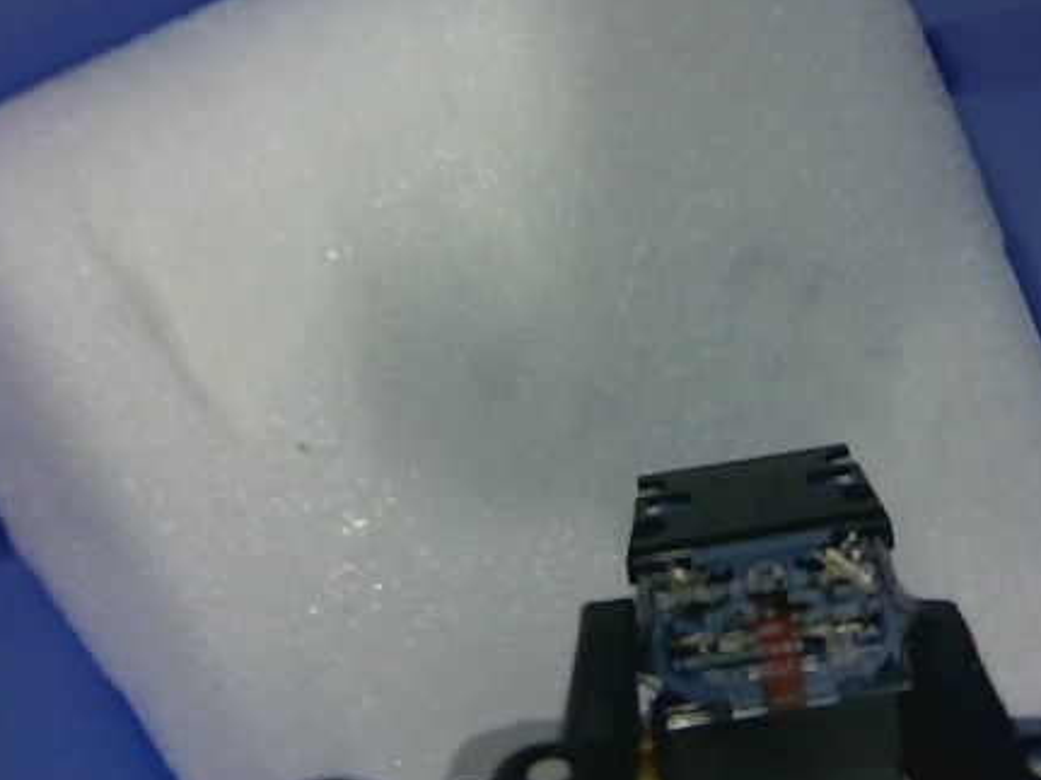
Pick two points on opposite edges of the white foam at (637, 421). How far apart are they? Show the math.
Real size ~ 16.7 cm
Opposite edges: (97, 653), (1005, 264)
Apparent size = sqrt((1005 - 97)**2 + (653 - 264)**2) = 988 px
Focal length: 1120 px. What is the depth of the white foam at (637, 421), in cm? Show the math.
Depth = focal length * real size / apparent size = 1120 * 16.7 / 988 = 18.9 cm
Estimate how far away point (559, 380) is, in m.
0.191
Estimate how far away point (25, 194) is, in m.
0.179
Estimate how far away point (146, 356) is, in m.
0.183
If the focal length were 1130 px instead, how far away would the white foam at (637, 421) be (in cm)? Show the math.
Depth = focal length * real size / apparent size = 1130 * 16.7 / 988 = 19.1 cm
